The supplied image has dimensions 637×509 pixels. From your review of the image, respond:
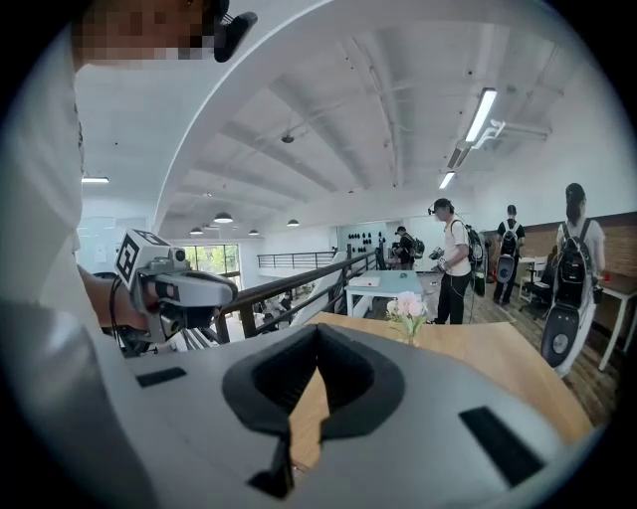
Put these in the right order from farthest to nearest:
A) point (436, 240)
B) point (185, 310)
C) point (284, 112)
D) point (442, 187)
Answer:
point (436, 240), point (442, 187), point (284, 112), point (185, 310)

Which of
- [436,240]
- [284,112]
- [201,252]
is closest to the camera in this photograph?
[284,112]

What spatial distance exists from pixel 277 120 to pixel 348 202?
168.15 inches

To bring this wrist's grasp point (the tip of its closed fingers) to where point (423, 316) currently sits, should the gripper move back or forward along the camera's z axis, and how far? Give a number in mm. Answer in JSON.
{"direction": "forward", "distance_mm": 308}

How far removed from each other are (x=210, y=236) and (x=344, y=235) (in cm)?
601.4

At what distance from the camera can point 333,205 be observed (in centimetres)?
618.3

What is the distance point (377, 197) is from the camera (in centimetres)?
555.5

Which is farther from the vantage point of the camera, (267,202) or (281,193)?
(267,202)

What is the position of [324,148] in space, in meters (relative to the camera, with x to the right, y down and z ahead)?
(0.174, -2.619, 3.388)

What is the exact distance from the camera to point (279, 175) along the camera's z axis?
4.606m

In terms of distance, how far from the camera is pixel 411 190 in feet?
16.170

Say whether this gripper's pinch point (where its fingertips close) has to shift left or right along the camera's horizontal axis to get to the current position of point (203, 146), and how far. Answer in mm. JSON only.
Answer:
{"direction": "left", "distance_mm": 982}

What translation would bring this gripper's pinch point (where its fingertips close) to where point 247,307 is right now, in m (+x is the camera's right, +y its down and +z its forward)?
(-0.356, 0.237, 0.598)

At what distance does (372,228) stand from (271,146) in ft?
15.279

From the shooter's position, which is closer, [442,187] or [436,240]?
[442,187]

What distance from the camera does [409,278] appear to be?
1.704 meters

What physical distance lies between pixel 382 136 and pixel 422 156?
4.492 feet

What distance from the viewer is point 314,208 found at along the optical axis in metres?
6.463

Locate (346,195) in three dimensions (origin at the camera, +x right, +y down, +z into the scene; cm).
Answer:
(119.9, -234.6, 600.3)

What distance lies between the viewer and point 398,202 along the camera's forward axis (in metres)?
5.229

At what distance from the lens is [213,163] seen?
3.202m

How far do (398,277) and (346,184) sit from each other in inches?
192.66

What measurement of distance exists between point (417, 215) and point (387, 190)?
1.496 meters

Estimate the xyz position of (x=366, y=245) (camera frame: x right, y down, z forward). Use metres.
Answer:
(2.001, -0.263, 6.017)

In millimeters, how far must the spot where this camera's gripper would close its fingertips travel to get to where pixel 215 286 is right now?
127

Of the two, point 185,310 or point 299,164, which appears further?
point 299,164

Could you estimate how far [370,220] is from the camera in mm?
5695
